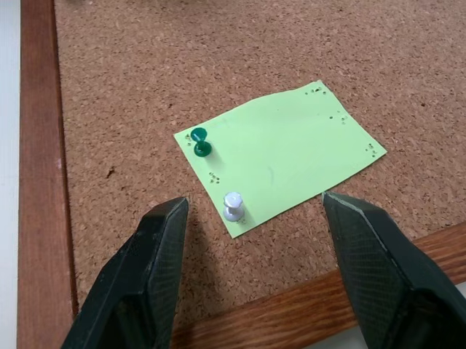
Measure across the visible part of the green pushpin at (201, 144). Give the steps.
Actual span ≈ 1.3 cm
Opposite edges: (197, 128), (204, 156)
Span in the image = √((204 − 197)² + (156 − 128)²) = 29 px
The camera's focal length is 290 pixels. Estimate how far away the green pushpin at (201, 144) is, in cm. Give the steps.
Depth = focal length × actual span ÷ span in the image = 290 × 1.3 ÷ 29 = 13.0 cm
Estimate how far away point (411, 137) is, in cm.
13.1
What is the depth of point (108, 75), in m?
0.146
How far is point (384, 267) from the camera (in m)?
0.068
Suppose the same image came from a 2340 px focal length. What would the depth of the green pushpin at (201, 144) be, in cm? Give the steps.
Depth = focal length × actual span ÷ span in the image = 2340 × 1.3 ÷ 29 = 104.9 cm
